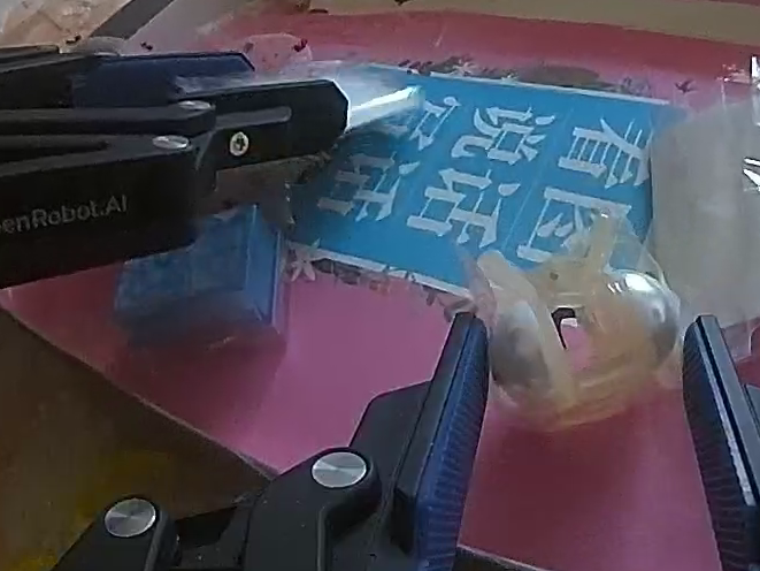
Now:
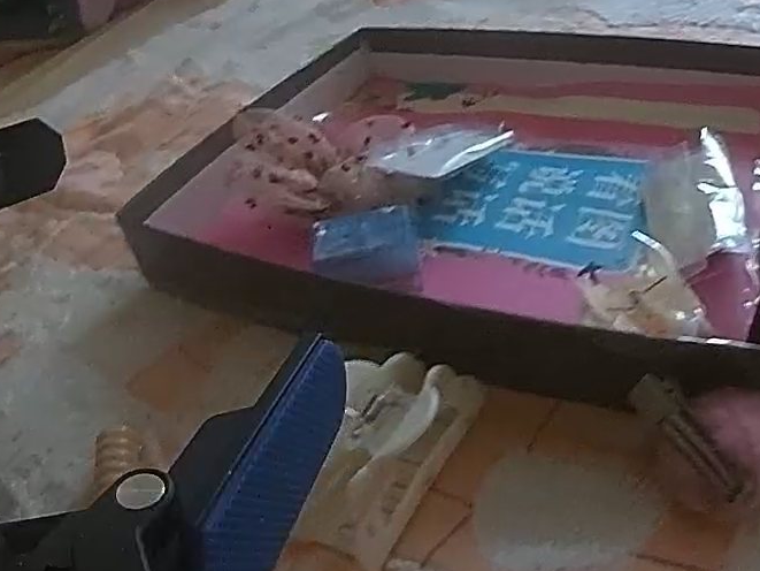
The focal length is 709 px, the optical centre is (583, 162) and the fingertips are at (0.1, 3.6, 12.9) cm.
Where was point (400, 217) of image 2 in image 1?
[244, 229]
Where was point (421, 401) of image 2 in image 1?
out of view
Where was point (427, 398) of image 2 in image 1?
out of view
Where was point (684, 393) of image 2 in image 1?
out of view
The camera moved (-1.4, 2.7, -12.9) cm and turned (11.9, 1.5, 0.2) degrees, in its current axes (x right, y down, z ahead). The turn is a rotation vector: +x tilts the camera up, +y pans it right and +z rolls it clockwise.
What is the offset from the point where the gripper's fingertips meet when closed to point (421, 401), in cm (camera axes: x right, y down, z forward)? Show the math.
Same point in image 1: out of view, so can't triangulate
Depth by eye ≈ 18.9 cm
Right of the camera ≈ -4.6 cm
Down from the camera ≈ 6.8 cm
Offset = (right, down, depth) - fingertips = (-4.6, 6.8, 18.9) - (0.1, 3.6, 12.9) = (-4.7, 3.2, 6.0) cm
Would the fingertips close on that exact spot? no
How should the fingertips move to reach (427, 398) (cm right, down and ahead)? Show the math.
Same point in image 1: out of view, so can't triangulate
Depth by eye ≈ 18.9 cm
Right of the camera ≈ -4.4 cm
Down from the camera ≈ 6.7 cm
Offset = (right, down, depth) - fingertips = (-4.4, 6.7, 18.9) - (0.1, 3.6, 12.9) = (-4.5, 3.1, 6.0) cm
Would the fingertips close on that exact spot? no
